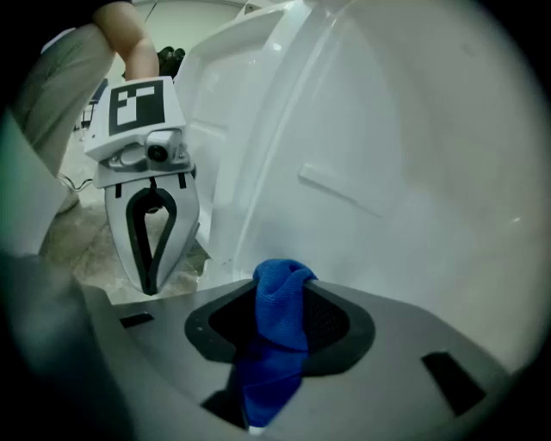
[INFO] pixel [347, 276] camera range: 17 cm
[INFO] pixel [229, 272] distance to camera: 18 cm
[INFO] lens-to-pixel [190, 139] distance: 21 cm
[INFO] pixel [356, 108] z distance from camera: 8 cm
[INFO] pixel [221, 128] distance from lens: 16 cm
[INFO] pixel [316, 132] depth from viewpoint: 9 cm
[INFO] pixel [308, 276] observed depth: 10 cm
